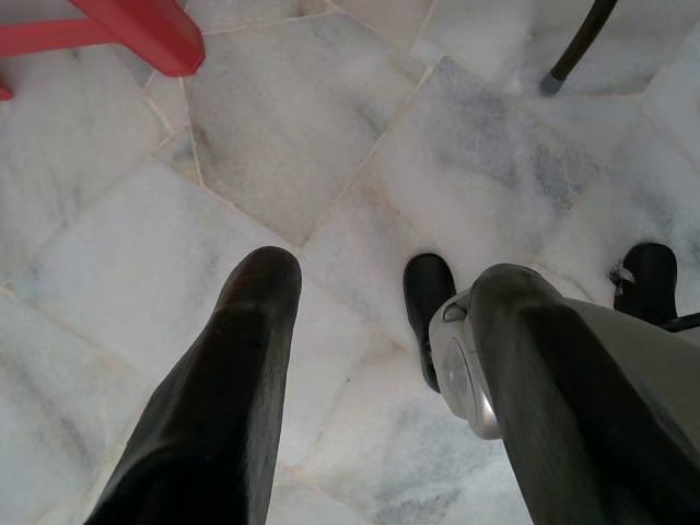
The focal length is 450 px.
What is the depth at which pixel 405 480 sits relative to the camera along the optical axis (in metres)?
0.647

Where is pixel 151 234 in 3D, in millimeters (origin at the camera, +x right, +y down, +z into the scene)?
(-291, -41, 651)

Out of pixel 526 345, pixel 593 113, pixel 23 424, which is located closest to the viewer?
pixel 526 345

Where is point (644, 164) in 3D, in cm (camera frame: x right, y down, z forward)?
(40.4, -13.5, 60.4)

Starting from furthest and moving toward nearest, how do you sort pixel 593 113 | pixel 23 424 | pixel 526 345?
pixel 23 424, pixel 593 113, pixel 526 345

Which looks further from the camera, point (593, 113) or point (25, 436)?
point (25, 436)

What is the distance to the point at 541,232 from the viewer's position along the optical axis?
61.8 cm

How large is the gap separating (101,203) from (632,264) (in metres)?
0.761

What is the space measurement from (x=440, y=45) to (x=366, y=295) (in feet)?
1.186

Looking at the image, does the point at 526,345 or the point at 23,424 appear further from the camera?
the point at 23,424

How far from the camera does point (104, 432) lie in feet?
2.220

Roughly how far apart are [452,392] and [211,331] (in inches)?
11.57

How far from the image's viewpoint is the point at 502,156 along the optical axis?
614mm

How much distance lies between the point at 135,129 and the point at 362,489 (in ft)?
2.035

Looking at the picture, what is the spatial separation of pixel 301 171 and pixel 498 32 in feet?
1.082

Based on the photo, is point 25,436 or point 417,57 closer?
point 417,57

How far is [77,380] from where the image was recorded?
674 mm

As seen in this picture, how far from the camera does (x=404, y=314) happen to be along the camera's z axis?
634 millimetres

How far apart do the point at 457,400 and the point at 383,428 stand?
0.347 m

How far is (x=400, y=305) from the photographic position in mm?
633

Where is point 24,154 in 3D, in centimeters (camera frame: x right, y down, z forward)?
(-48.2, -16.0, 65.8)

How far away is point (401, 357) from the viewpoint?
0.636 m

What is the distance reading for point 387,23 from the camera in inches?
24.08
